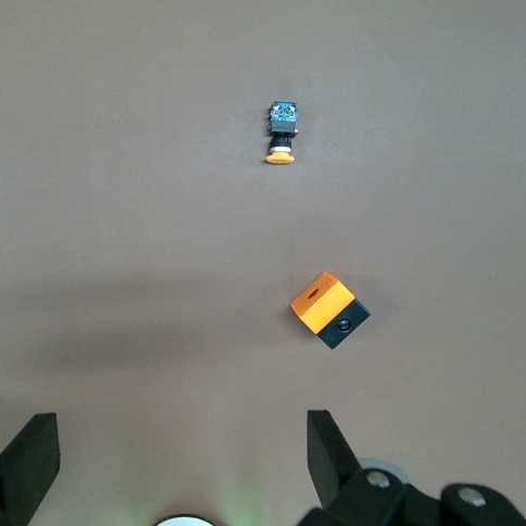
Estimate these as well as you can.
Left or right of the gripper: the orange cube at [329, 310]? Right
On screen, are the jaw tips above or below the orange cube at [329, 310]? Below
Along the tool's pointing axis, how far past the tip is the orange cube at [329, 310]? Approximately 39.2 cm
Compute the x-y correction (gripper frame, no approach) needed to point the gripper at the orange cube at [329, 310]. Right: 17.1 cm, then down: 4.7 cm
